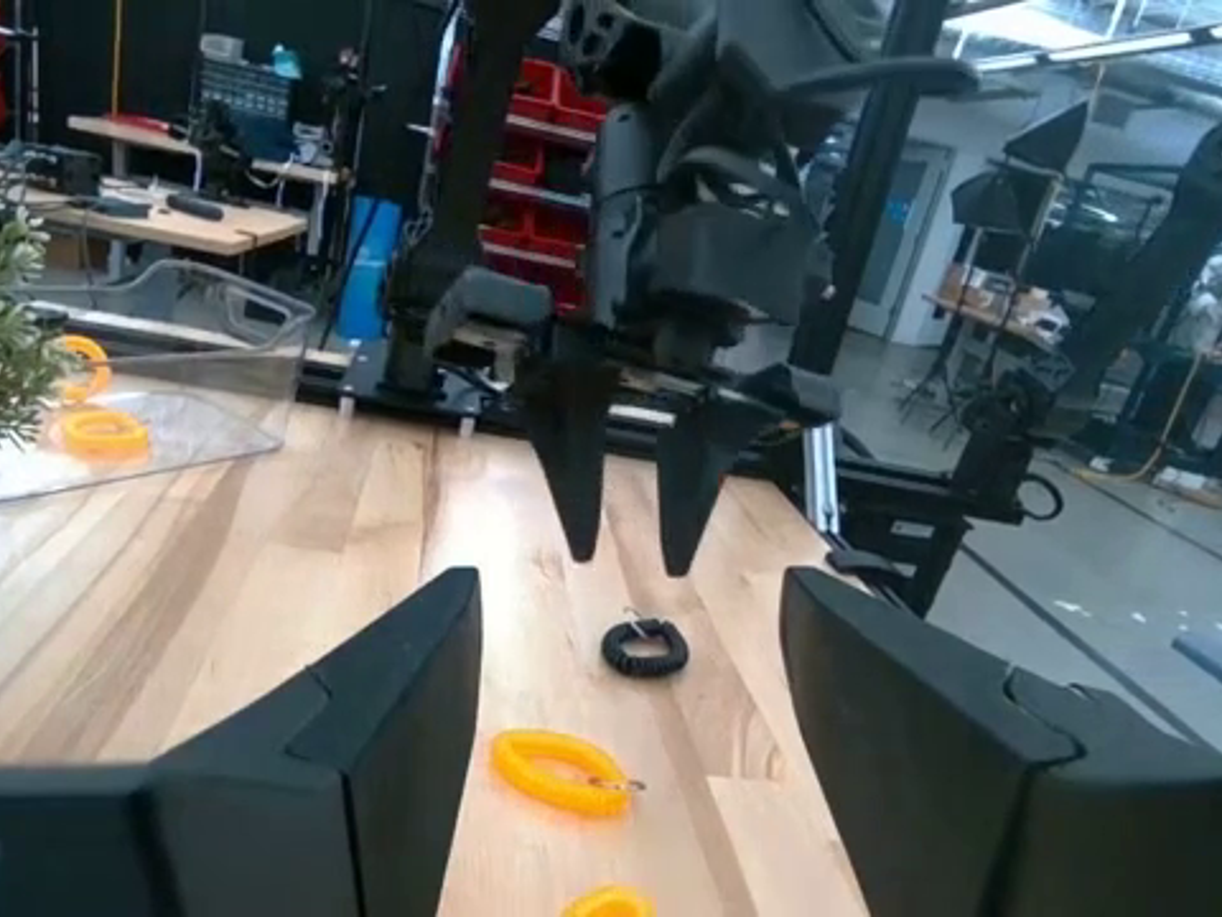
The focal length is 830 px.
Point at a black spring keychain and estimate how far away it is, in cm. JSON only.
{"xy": [647, 627], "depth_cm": 48.2}
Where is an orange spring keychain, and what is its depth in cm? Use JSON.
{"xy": [591, 798], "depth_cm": 34.5}
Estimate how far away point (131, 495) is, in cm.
50.9
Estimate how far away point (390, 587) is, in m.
0.477
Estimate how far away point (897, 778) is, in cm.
7.6
